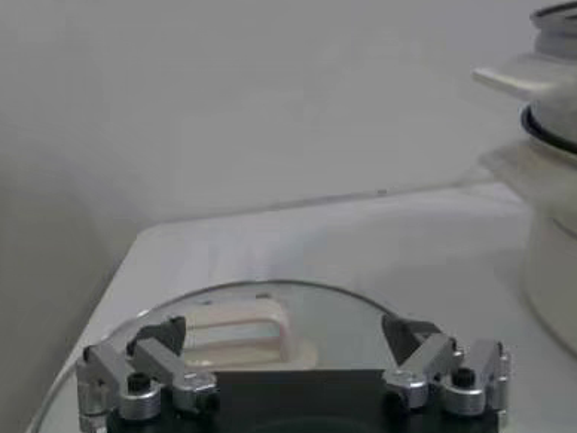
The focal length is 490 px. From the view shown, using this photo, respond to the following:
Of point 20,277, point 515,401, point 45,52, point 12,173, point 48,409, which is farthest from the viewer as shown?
point 20,277

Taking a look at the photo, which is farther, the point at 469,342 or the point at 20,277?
the point at 20,277

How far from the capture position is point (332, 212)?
0.620 meters

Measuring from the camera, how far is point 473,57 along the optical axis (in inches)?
23.18

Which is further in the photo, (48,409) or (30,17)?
(30,17)

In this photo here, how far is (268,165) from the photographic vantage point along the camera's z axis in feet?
2.072

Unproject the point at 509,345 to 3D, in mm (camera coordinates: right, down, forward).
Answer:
(160, 94, 364)

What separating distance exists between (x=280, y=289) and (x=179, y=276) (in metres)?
0.118

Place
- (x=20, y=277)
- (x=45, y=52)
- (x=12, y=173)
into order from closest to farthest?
(x=45, y=52) < (x=12, y=173) < (x=20, y=277)

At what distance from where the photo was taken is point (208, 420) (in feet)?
0.474

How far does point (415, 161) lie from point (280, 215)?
0.614ft

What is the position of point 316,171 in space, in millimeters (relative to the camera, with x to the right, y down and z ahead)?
(35, -58, 638)

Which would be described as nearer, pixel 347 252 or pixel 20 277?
pixel 347 252

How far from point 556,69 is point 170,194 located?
48.0 centimetres

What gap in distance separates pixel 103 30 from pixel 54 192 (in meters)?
0.222

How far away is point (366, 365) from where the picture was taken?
36.0 centimetres

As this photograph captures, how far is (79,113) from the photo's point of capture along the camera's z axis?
59.4 centimetres

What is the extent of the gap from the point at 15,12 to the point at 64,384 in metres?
0.433

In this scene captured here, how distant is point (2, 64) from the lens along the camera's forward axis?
1.856 ft

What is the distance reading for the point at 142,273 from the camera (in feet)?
1.718

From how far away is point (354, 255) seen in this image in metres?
0.512

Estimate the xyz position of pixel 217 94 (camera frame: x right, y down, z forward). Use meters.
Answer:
(-0.087, -0.149, 0.593)

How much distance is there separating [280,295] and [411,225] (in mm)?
198
